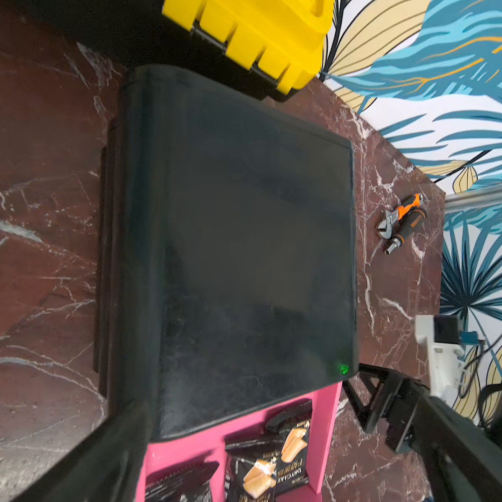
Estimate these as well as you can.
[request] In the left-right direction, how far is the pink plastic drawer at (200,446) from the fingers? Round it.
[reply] Approximately 6 cm left.
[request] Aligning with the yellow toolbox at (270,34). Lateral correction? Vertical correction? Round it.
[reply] 1 cm left and 13 cm up.
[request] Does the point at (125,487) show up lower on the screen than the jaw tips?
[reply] Yes.
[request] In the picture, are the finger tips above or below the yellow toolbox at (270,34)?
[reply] The finger tips appear below the yellow toolbox at (270,34) in the picture.
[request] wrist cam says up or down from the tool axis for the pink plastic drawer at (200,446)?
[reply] Down, in the camera frame.
